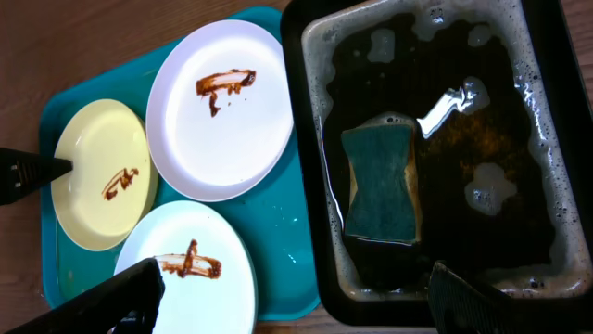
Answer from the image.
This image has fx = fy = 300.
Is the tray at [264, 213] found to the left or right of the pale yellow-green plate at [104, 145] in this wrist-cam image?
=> right
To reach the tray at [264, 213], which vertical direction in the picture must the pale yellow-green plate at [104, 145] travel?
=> down
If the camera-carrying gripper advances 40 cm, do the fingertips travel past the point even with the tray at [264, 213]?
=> yes
